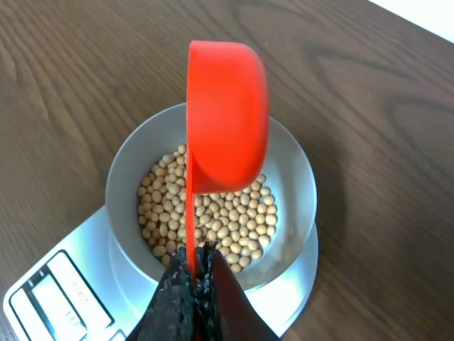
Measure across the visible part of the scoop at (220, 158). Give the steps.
True span ≈ 2.6 cm
Endpoints: (188, 158), (263, 158)
Span in the image = 263 - 188 = 75 px
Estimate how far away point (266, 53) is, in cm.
32.3
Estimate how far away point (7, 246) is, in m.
0.259
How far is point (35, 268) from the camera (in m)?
0.231
